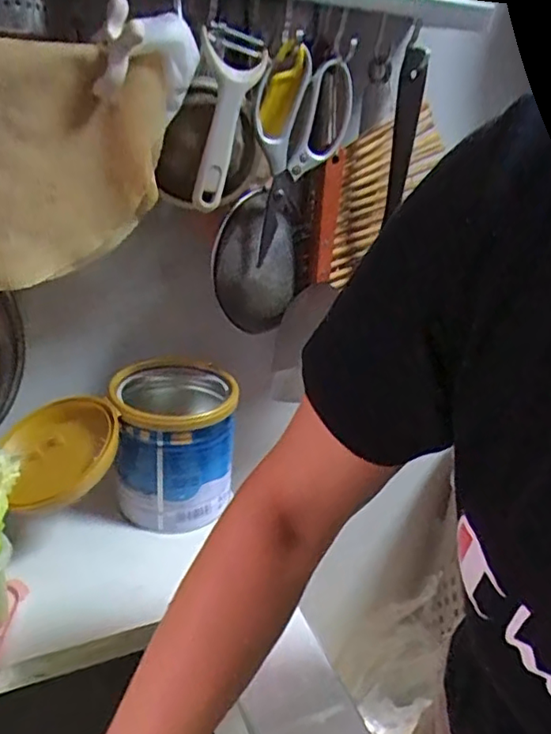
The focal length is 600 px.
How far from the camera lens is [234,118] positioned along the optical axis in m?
0.495

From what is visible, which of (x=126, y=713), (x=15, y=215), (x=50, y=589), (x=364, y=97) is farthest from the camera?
(x=364, y=97)

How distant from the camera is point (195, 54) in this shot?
46.8cm

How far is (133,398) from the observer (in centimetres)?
66.3

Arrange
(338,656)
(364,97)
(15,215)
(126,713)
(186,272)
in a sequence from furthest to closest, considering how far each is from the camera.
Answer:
(338,656) > (186,272) > (364,97) > (15,215) > (126,713)

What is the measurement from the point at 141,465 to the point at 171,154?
0.295 meters

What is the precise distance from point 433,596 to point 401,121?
0.804 m

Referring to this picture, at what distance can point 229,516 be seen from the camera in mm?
388

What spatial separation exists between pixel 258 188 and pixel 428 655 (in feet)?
2.985

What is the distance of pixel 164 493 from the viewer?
0.601 metres

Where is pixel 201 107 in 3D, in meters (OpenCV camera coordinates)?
(-0.062, -0.216, 0.503)

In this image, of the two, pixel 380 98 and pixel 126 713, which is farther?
pixel 380 98

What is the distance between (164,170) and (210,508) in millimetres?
343

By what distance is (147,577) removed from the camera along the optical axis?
0.584 m

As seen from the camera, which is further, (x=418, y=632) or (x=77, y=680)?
(x=418, y=632)

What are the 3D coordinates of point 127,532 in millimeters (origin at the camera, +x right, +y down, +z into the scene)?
(-153, 171, 624)

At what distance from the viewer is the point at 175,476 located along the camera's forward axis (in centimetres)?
59.5

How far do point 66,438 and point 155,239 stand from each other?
0.730 ft

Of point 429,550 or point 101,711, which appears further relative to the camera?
point 429,550

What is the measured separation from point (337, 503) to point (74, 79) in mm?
366

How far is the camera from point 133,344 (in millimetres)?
736

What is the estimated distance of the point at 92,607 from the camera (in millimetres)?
543

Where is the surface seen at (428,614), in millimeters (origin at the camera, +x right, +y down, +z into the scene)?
(278, 449, 1094)
